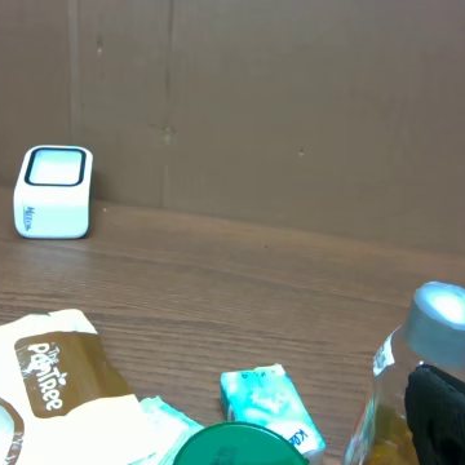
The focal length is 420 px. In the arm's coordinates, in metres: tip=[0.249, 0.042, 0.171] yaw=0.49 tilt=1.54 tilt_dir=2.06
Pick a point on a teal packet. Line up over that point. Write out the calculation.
Teal packet: at (258, 394)
Going straight down, the gripper lands: below the image
Offset right in the image: about 0.051 m
Offset up in the image: about 0.144 m
Image right, in the arm's axes = (cos(yaw), sin(yaw)) = (cos(0.49), sin(0.49)) = (0.882, 0.471)
Image up, in the arm's axes = (-sin(yaw), cos(yaw)) = (-0.471, 0.882)
Move = offset right * image right + offset up * image up = 0.051 * (0.882, 0.471) + 0.144 * (-0.471, 0.882) = (-0.023, 0.151) m
Goal = tip + move = (0.249, 0.042) + (-0.023, 0.151) = (0.226, 0.193) m
Length of the move = sqrt((-0.023)^2 + 0.151^2) = 0.153 m
Lined up before the move (within 0.02 m)? 0.153 >= 0.02, so no
